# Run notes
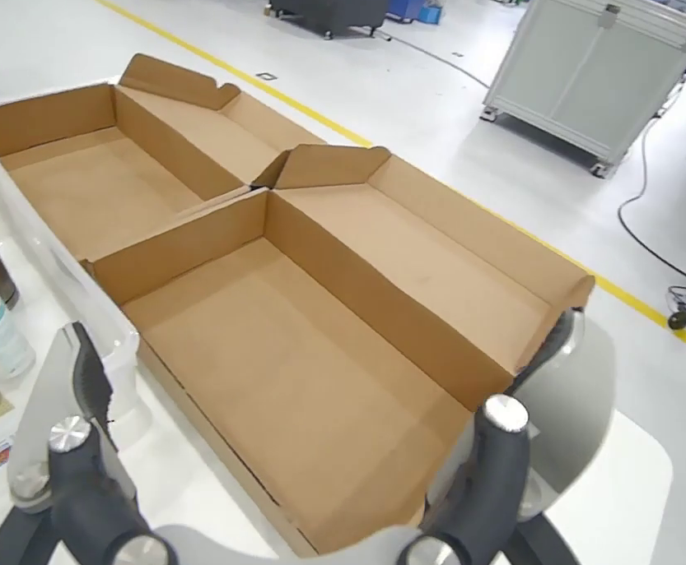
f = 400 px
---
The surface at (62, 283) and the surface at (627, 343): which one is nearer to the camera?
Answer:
The surface at (62, 283).
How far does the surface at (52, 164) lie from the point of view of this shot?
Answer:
49.1 cm.
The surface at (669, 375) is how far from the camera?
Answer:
140.7 cm.
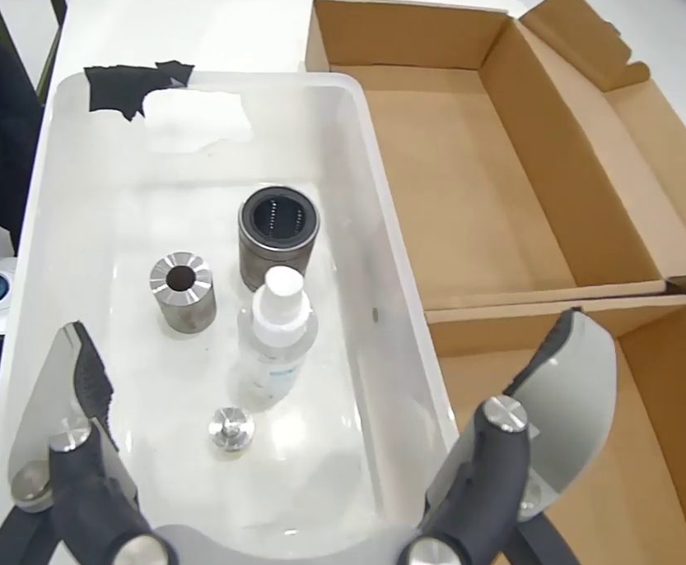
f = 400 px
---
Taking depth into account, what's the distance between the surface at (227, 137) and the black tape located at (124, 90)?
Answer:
7.4 cm.
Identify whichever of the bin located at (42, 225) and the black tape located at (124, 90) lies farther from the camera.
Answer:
The black tape.
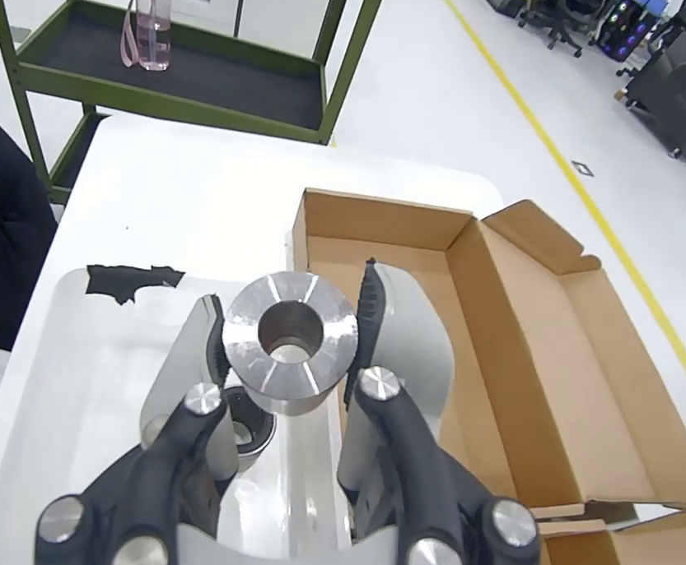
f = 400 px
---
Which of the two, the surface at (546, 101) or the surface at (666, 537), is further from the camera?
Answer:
The surface at (546, 101).
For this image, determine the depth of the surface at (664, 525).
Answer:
32.7 cm.
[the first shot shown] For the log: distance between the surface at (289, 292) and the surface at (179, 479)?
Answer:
21.7 cm.
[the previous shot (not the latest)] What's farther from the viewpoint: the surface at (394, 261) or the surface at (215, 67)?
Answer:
The surface at (215, 67).
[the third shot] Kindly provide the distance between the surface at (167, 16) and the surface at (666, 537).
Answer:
114.2 cm.
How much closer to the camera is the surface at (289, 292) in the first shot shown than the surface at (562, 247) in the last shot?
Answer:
10.2 cm.
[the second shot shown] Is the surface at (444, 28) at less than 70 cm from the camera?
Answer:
Yes.
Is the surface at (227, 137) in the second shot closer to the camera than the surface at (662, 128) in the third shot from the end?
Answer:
Yes.
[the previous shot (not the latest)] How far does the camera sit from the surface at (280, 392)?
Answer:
25.0 cm.
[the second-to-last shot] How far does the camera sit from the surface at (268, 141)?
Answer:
30.4 cm.
